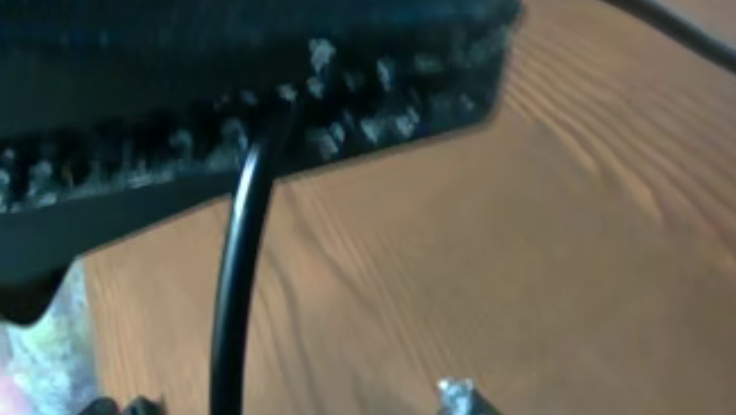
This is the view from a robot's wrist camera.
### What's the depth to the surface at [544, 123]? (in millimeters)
581 mm

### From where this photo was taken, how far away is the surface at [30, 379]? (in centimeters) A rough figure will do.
100 cm

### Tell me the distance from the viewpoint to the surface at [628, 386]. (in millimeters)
429 mm

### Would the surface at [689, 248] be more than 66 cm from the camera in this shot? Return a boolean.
False

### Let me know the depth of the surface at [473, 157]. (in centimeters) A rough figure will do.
60 cm

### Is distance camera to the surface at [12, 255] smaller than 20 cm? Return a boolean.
True

